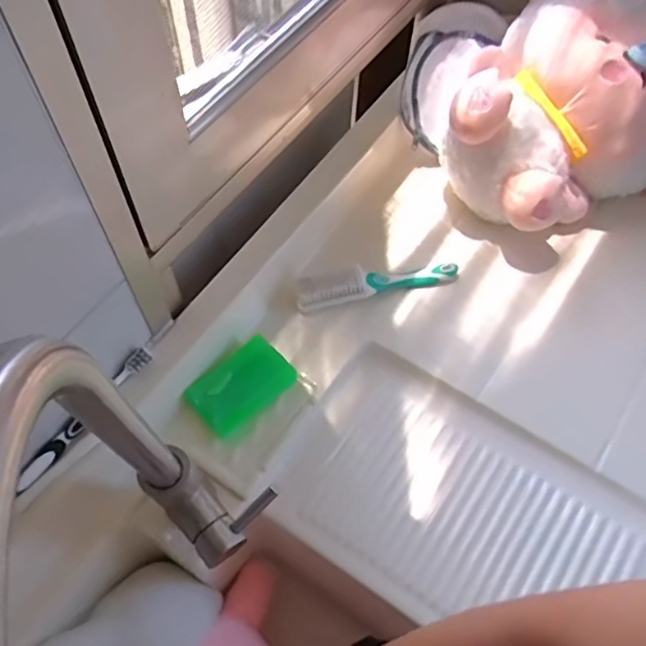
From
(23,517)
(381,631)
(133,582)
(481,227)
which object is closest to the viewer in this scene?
(23,517)

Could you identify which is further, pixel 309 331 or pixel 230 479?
pixel 309 331

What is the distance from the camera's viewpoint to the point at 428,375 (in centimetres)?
62.6

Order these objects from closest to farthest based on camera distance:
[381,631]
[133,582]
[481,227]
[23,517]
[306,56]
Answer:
1. [23,517]
2. [133,582]
3. [381,631]
4. [481,227]
5. [306,56]

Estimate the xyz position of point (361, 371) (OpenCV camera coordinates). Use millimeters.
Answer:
(42, 55, 629)

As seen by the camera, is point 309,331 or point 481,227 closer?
point 309,331

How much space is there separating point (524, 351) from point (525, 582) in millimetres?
248

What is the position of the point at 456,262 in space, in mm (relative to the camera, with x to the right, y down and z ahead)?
(161, -71, 713)

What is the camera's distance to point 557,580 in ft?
1.872

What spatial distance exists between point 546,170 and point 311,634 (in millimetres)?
586

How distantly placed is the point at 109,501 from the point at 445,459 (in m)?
0.346

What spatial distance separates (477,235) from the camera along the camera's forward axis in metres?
0.718

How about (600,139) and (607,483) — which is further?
(600,139)

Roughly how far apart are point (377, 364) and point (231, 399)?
0.167 m

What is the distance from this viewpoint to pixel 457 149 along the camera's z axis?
26.77 inches

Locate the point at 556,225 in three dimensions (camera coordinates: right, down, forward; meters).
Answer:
(0.279, -0.114, 0.721)

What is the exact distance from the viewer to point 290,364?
0.614 metres

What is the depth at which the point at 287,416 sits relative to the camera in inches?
23.43

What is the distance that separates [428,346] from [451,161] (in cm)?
22.1

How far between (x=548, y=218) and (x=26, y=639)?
66.2cm

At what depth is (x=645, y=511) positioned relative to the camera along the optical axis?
55.3 centimetres

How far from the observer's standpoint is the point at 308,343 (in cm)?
63.6

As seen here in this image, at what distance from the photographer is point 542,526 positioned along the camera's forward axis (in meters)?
0.579
